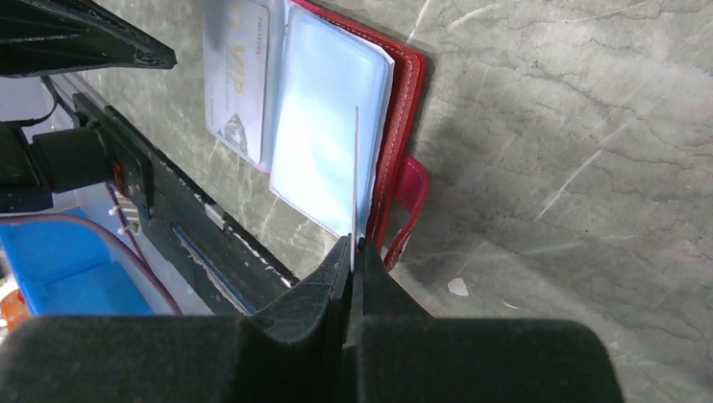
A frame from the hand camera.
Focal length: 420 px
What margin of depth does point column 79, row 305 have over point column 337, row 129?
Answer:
~391 millimeters
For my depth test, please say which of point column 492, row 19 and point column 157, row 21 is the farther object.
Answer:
point column 157, row 21
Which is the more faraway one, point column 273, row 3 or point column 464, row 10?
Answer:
point column 273, row 3
